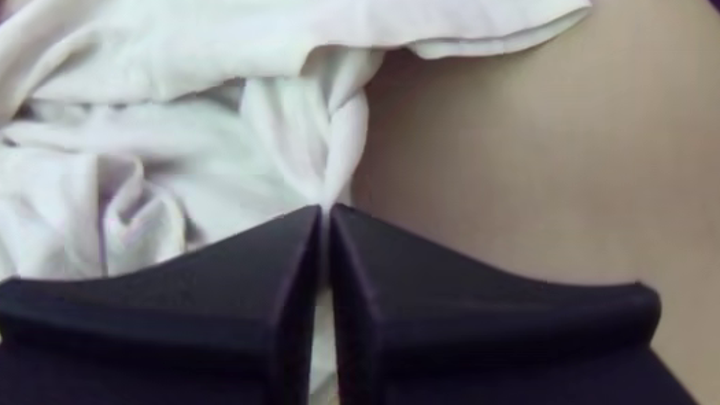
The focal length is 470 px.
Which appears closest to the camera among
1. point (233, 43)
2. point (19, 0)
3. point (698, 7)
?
point (233, 43)

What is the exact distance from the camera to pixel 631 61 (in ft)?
0.545

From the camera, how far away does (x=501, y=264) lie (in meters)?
0.173

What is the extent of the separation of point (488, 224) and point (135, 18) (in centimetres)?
15.5

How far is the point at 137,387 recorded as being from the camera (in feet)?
0.129

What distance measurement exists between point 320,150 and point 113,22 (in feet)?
0.328

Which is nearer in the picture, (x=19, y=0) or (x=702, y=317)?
(x=702, y=317)

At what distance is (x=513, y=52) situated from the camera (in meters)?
0.174

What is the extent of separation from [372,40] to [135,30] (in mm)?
90

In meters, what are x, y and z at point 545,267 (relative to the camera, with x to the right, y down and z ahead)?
(0.070, 0.027, 0.171)

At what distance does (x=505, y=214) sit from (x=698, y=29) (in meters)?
0.123

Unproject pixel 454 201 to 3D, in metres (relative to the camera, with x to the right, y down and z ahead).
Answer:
(0.036, 0.000, 0.177)

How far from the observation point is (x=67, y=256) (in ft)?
0.457

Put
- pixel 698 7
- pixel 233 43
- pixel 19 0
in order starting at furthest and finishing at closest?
pixel 19 0, pixel 698 7, pixel 233 43

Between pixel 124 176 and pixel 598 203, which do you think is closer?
pixel 124 176

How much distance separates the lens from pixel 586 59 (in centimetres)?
16.9

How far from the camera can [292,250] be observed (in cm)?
7.4

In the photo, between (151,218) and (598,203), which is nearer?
(151,218)

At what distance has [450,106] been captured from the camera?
7.01 inches

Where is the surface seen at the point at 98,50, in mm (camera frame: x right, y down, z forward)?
(-101, -54, 154)

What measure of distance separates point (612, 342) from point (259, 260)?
0.049 metres

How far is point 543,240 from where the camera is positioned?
6.73 inches

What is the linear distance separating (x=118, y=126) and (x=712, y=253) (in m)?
0.239
